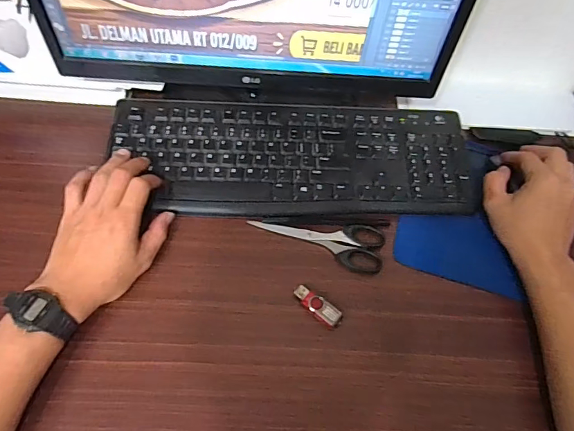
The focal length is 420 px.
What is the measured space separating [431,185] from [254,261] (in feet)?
0.751

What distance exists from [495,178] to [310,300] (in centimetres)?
25.9

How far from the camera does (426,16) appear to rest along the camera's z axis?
42.0cm

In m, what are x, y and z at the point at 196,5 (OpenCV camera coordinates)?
(-0.090, -0.207, 0.412)

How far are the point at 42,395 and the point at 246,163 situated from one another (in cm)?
30.4

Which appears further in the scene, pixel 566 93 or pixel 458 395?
pixel 566 93

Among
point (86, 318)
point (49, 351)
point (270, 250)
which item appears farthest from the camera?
point (270, 250)

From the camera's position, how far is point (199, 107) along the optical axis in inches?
20.61

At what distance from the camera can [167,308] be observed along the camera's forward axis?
0.419 metres

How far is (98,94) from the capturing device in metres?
0.606

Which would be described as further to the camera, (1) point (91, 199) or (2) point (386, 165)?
(2) point (386, 165)

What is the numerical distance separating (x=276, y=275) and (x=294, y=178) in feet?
0.388

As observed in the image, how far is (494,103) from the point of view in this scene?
26.00 inches

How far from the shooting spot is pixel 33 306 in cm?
35.9

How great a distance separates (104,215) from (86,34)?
0.649 ft

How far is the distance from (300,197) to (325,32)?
0.589ft

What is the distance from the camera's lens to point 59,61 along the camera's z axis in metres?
0.460

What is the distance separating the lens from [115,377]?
0.382 meters

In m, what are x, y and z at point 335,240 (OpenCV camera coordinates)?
(0.055, 0.028, 0.469)

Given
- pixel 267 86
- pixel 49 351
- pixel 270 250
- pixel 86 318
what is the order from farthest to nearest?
pixel 267 86, pixel 270 250, pixel 86 318, pixel 49 351

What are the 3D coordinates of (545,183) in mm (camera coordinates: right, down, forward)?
(276, -34, 445)

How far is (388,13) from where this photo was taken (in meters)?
0.418

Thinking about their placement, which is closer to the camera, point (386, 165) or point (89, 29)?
point (89, 29)
